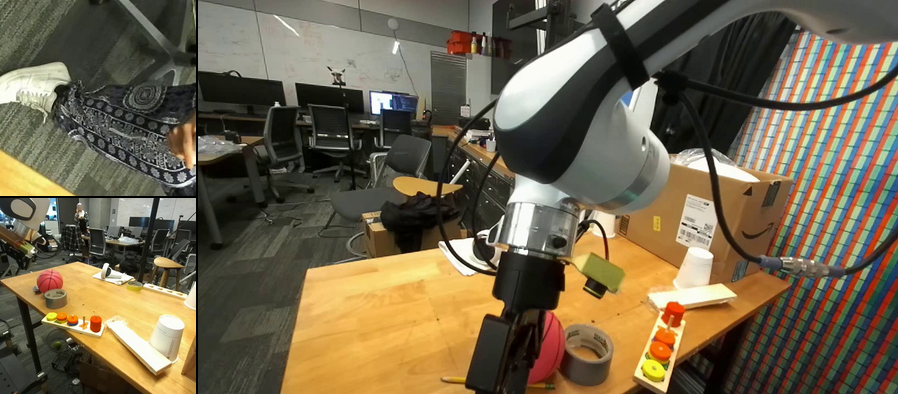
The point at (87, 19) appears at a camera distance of 1.5 m.
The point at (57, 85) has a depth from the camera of 1.3 m.
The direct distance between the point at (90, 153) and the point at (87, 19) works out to 0.5 m.
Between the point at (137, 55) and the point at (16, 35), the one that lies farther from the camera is the point at (137, 55).
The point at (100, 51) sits 1.6 m from the camera.
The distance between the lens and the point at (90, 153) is 1.6 m.
